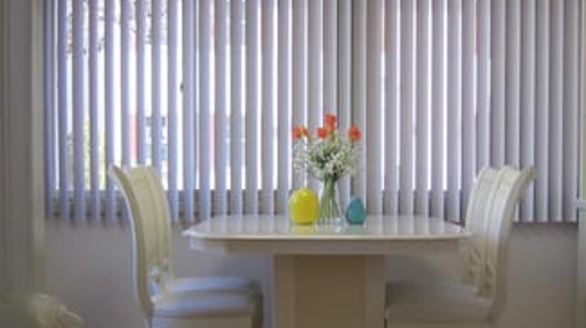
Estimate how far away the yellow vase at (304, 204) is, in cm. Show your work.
Endpoints: (304, 187), (304, 225)
Real size ≈ 18.0 cm
Apparent size = 225 - 187 = 38 px
Focal length ≈ 990 px
Distance from the camera = focal length × real size / apparent size = 990 × 18.0 / 38 = 468.9 cm
